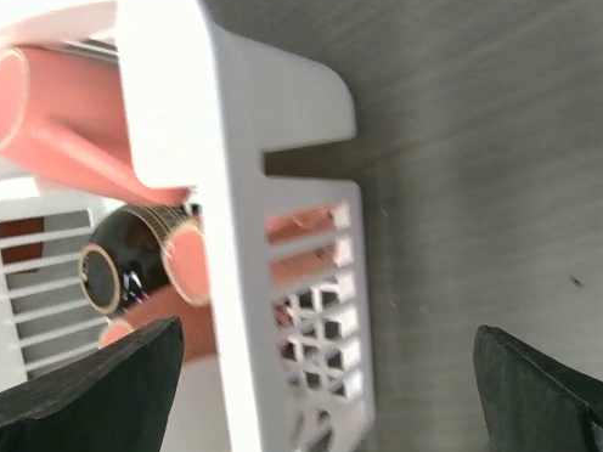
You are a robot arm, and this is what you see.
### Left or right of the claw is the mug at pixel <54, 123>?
left

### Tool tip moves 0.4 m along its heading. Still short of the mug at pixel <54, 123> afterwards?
no

